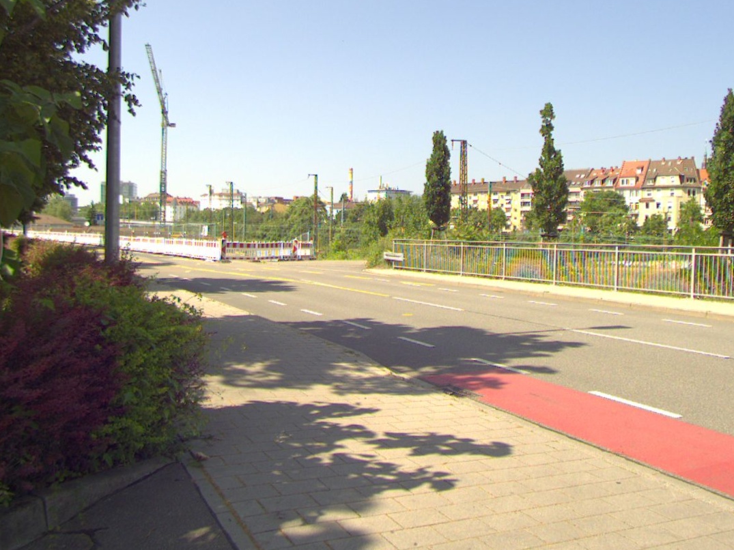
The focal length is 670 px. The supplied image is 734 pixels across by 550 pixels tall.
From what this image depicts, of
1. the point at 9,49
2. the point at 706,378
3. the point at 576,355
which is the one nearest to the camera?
the point at 9,49

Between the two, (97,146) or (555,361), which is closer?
(97,146)

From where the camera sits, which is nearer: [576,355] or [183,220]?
[576,355]

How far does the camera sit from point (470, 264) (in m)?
25.9

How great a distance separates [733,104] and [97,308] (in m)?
18.7

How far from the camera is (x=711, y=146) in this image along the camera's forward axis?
18.4m

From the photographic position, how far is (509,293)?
17692 mm

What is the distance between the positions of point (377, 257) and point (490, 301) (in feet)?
53.6

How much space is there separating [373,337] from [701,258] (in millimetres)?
13240

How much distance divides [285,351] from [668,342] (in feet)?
18.3

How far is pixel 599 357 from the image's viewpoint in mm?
8655

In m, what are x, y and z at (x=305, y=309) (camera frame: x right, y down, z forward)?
(-1.20, 0.64, 13.10)

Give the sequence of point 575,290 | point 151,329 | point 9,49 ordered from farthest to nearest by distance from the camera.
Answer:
point 575,290 → point 9,49 → point 151,329

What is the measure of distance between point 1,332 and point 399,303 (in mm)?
11572

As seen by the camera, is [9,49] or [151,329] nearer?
[151,329]

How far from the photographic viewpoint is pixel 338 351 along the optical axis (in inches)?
319

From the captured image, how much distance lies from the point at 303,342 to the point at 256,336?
0.68 m

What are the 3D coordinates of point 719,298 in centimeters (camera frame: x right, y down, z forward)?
(824, 52, 1603)

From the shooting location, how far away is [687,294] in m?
16.9

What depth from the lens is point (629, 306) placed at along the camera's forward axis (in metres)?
15.3

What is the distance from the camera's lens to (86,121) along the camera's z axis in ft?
26.6

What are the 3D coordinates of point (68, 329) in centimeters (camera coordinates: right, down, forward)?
(-154, 27, 345)

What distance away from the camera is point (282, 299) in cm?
1476
